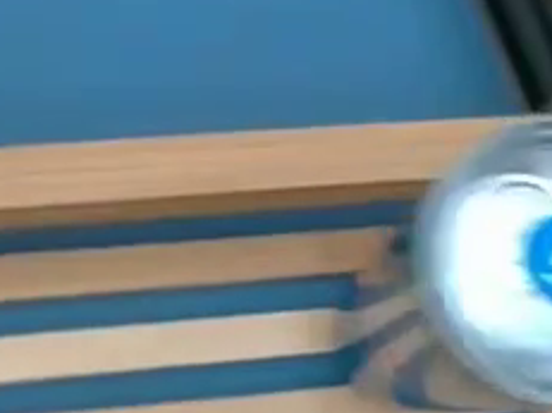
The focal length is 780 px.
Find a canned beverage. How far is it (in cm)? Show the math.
Position in the image: (531, 297)
Edge pixels: (530, 122), (530, 404)
Size in the image = 404 - 122 = 282 px
True size ~ 4.7 cm
Distance = focal length * true size / size in the image = 780 * 4.7 / 282 = 13.0 cm
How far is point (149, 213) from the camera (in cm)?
25.3
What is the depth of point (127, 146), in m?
0.24
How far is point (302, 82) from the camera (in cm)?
27.7
